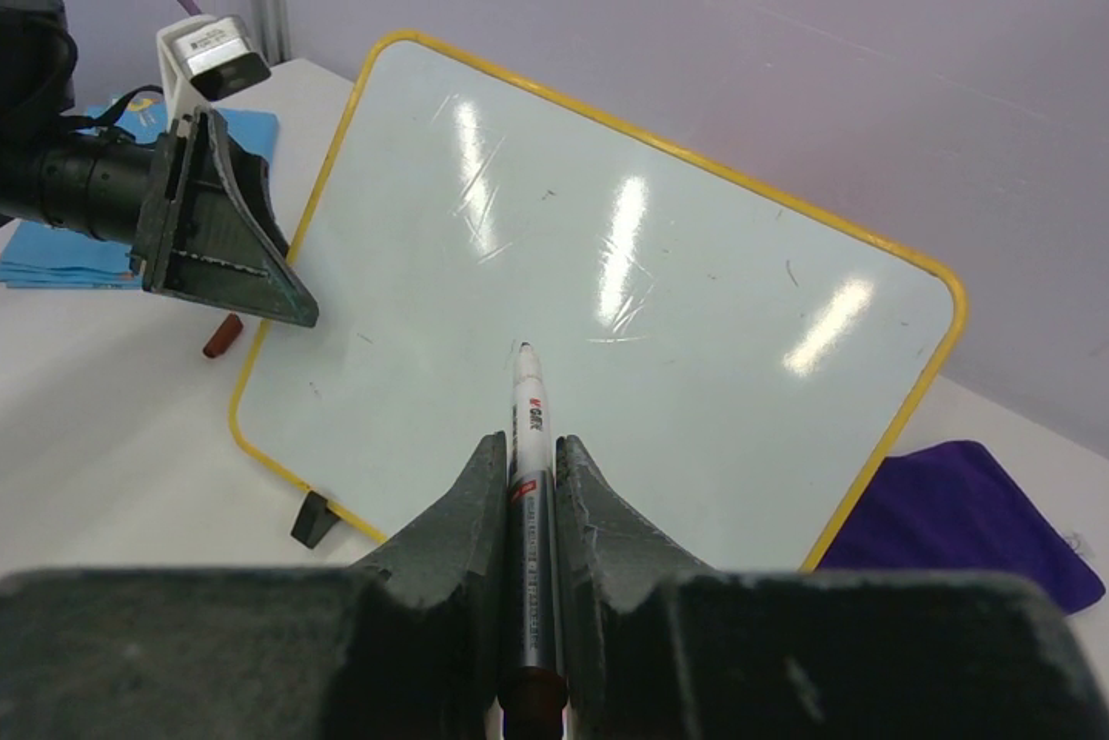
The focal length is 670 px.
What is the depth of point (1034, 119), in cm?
51.7
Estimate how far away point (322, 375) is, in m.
0.406
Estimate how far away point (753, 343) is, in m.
0.331
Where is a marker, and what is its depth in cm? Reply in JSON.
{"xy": [532, 685], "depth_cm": 8.7}
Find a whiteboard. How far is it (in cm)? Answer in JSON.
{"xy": [741, 330], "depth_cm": 33.2}
